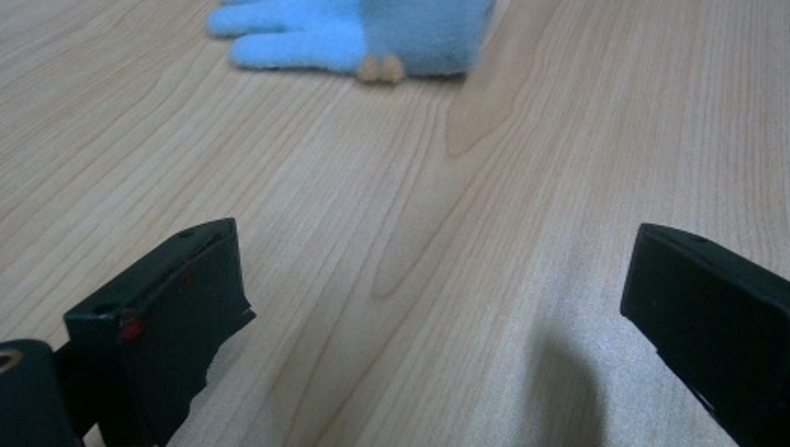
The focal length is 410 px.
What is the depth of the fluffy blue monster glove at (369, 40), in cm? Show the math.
True size ≈ 10.4 cm
Endpoints: (235, 40), (479, 40)
Size in the image = 479 - 235 = 244 px
Distance = focal length * true size / size in the image = 410 * 10.4 / 244 = 17.5 cm
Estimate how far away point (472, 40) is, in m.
0.155
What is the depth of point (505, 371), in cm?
10.5
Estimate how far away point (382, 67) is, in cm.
16.3
